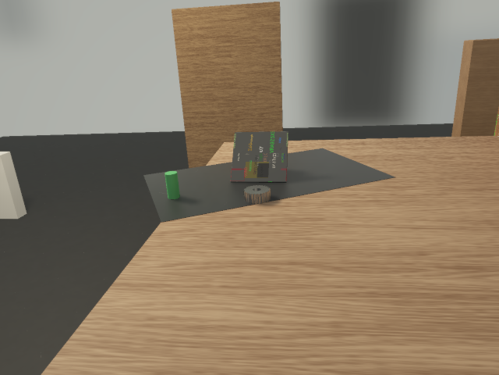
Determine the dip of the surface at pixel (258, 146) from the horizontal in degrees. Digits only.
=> 51
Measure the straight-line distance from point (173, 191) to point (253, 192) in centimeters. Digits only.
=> 17
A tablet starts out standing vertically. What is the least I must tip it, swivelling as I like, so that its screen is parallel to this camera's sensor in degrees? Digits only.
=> 20
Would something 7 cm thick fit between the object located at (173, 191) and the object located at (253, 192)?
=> Yes
